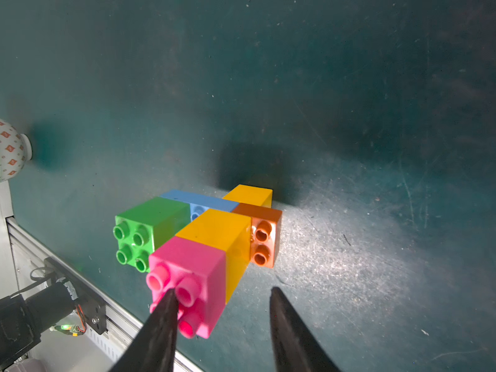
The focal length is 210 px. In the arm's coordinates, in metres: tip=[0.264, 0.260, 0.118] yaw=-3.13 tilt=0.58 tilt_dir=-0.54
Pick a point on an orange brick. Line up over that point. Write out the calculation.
Orange brick: pixel (262, 232)
Where the gripper would land: (219, 301)
Offset right in the image ≈ 0.004 m
Offset up in the image ≈ 0.016 m
Image right, in the arm's axes = (cos(yaw), sin(yaw)) = (cos(-3.13), sin(-3.13)) = (-1.000, -0.012)
Image up, in the arm's axes = (-sin(yaw), cos(yaw)) = (0.012, -1.000)
Move = offset right × image right + offset up × image up = 0.004 × (-1.000, -0.012) + 0.016 × (0.012, -1.000) = (-0.004, -0.016) m
Target = tip + move = (0.264, 0.260) + (-0.004, -0.016) = (0.260, 0.244) m
Distance to move = √((-0.004)² + (-0.016)²) = 0.016 m
Lined up before the move (within 0.02 m)? 0.016 < 0.02, so yes
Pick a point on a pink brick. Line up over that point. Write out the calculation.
Pink brick: pixel (190, 267)
Where the gripper would land: (219, 301)
Offset right in the image ≈ -0.010 m
Offset up in the image ≈ 0.017 m
Image right, in the arm's axes = (cos(yaw), sin(yaw)) = (cos(-3.13), sin(-3.13)) = (-1.000, -0.012)
Image up, in the arm's axes = (-sin(yaw), cos(yaw)) = (0.012, -1.000)
Move = offset right × image right + offset up × image up = -0.010 × (-1.000, -0.012) + 0.017 × (0.012, -1.000) = (0.010, -0.017) m
Target = tip + move = (0.264, 0.260) + (0.010, -0.017) = (0.274, 0.243) m
Distance to move = √(0.010² + (-0.017)²) = 0.01972 m
Lined up before the move (within 0.02 m)? 0.01972 < 0.02, so yes
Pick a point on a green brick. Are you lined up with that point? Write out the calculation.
Green brick: pixel (148, 219)
Where the gripper would land: (219, 301)
Offset right in the image ≈ -0.064 m
Offset up in the image ≈ 0.020 m
Image right, in the arm's axes = (cos(yaw), sin(yaw)) = (cos(-3.13), sin(-3.13)) = (-1.000, -0.012)
Image up, in the arm's axes = (-sin(yaw), cos(yaw)) = (0.012, -1.000)
Move = offset right × image right + offset up × image up = -0.064 × (-1.000, -0.012) + 0.020 × (0.012, -1.000) = (0.064, -0.019) m
Target = tip + move = (0.264, 0.260) + (0.064, -0.019) = (0.328, 0.241) m
Distance to move = √(0.064² + (-0.019)²) = 0.067 m
Lined up (within 0.02 m)? 0.067 ≥ 0.02, so no
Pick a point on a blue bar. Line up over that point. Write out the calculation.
Blue bar: pixel (199, 201)
Where the gripper would land: (219, 301)
Offset right in the image ≈ -0.049 m
Offset up in the image ≈ 0.026 m
Image right, in the arm's axes = (cos(yaw), sin(yaw)) = (cos(-3.13), sin(-3.13)) = (-1.000, -0.012)
Image up, in the arm's axes = (-sin(yaw), cos(yaw)) = (0.012, -1.000)
Move = offset right × image right + offset up × image up = -0.049 × (-1.000, -0.012) + 0.026 × (0.012, -1.000) = (0.049, -0.025) m
Target = tip + move = (0.264, 0.260) + (0.049, -0.025) = (0.313, 0.235) m
Distance to move = √(0.049² + (-0.025)²) = 0.055 m
Lined up before the move (within 0.02 m)? 0.055 ≥ 0.02, so no
